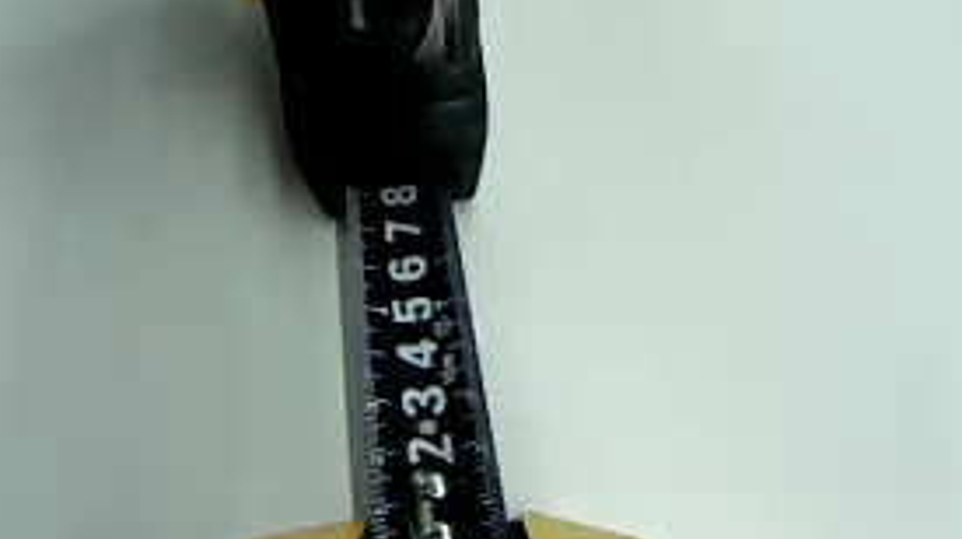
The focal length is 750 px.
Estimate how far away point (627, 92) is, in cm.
19.5
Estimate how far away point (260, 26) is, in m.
0.230
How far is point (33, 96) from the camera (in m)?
0.220
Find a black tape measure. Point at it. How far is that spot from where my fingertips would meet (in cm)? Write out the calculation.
Where the fingertips would meet: at (439, 514), depth: about 12.5 cm
Black tape measure: at (428, 428), depth: about 12.6 cm
Forward = object depth - fingertip depth = 12.6 - 12.5 = 0.1 cm
Right of the fingertips: about -0.2 cm
Down from the fingertips: about -1.7 cm
Distance = sqrt(forward^2 + right^2 + down^2) = sqrt(0.1^2 + (-0.2)^2 + (-1.7)^2) = 1.7 cm
